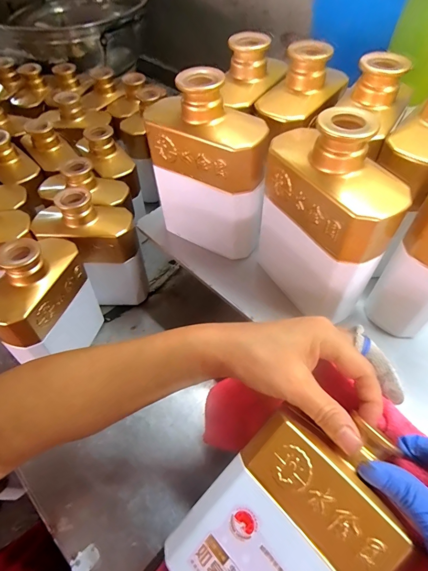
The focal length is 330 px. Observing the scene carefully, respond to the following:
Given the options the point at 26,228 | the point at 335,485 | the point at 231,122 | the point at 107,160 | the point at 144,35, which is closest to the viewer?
the point at 335,485

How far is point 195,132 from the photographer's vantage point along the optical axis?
27.3 cm

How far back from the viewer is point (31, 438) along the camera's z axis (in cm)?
23.6

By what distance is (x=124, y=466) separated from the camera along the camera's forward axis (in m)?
0.346

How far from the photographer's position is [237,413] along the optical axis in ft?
1.032

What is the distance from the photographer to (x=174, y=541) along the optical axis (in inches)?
9.34

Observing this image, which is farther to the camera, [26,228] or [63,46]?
[63,46]

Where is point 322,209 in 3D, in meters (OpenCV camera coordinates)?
(0.075, -0.052, 0.229)

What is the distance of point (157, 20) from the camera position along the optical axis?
0.663 metres

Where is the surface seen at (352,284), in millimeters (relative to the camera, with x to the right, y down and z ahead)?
(110, -1, 263)

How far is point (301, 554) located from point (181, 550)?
8.3 cm

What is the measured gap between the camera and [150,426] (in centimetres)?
37.1

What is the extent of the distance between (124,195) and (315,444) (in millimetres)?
340

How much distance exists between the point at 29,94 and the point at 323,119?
1.747 feet

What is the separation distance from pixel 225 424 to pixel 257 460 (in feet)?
0.309

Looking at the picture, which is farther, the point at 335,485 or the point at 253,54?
the point at 253,54

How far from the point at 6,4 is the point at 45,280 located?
2.247 feet

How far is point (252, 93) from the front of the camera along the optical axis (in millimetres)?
313

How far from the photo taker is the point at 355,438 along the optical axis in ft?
0.685

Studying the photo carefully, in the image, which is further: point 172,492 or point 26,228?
point 26,228

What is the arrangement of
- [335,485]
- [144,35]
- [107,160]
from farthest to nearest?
[144,35] > [107,160] > [335,485]

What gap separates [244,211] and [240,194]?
0.071 feet

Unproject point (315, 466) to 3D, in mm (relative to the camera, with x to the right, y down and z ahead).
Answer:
(65, 115, 210)
